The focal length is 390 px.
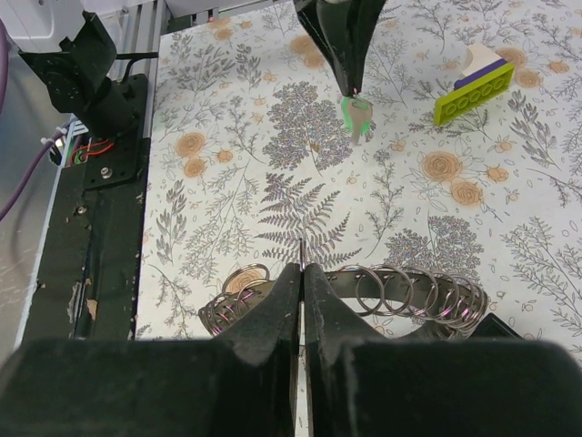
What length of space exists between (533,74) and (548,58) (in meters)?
0.033

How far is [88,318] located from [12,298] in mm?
106

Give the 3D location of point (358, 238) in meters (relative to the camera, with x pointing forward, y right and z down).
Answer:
(0.388, 0.067, 0.019)

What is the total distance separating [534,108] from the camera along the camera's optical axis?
0.420m

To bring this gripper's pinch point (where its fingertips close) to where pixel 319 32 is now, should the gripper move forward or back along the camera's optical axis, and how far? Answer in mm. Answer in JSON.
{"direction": "forward", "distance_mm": 166}

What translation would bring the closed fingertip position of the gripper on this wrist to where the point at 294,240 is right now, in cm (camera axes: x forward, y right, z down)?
(25.3, -0.1, 0.3)

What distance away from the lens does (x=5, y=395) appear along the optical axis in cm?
3.2

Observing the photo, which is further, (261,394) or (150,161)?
(150,161)

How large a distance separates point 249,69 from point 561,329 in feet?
1.565

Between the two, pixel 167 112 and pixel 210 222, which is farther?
pixel 167 112

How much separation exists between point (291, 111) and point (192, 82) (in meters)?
0.170

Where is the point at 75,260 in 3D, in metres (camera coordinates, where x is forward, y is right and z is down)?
(0.443, -0.239, 0.047)

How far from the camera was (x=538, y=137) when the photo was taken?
40.2 cm

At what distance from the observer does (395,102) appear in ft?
1.533

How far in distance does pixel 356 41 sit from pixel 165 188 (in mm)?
287

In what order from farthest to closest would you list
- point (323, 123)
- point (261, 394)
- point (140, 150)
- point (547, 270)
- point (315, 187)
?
point (140, 150) > point (323, 123) > point (315, 187) > point (547, 270) > point (261, 394)

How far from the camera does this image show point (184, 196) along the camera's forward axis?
463mm

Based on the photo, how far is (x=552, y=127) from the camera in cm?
40.4

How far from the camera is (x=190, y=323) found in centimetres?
38.0

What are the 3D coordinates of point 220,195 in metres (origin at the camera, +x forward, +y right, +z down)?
(0.452, -0.080, -0.026)

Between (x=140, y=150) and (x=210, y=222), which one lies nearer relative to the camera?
(x=210, y=222)

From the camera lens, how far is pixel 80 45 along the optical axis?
0.421m

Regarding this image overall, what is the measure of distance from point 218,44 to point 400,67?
28.1 centimetres

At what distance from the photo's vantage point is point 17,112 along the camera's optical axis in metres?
0.618

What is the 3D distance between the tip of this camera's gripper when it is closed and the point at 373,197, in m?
0.275

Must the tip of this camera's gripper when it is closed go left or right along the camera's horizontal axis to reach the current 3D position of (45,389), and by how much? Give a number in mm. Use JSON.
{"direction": "left", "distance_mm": 24}

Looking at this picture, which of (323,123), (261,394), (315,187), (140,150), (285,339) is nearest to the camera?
(261,394)
